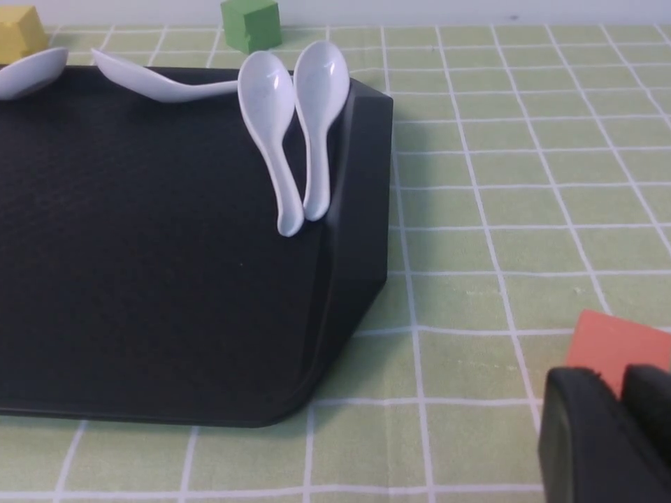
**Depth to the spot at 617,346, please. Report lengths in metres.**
Close to 0.264 metres.

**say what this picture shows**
A wrist-camera view of a black tray or box with white spoons on it, on a green tiled surface with a few colored blocks around.

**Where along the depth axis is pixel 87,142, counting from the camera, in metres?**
That's 0.423 metres.

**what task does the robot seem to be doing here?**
It seems to be a tabletop pick-and-place job involving spoons and colored blocks.

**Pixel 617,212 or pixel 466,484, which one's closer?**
Closer: pixel 466,484

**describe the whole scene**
A large black tray-like object fills the left side, with several white spoons lying on and along it, on a pale green surface with a white grid. A green block and a yellow block sit behind it at the top. At the lower right, dark gripper fingers are in front of a reddish-orange object that's partly cut off by the frame.

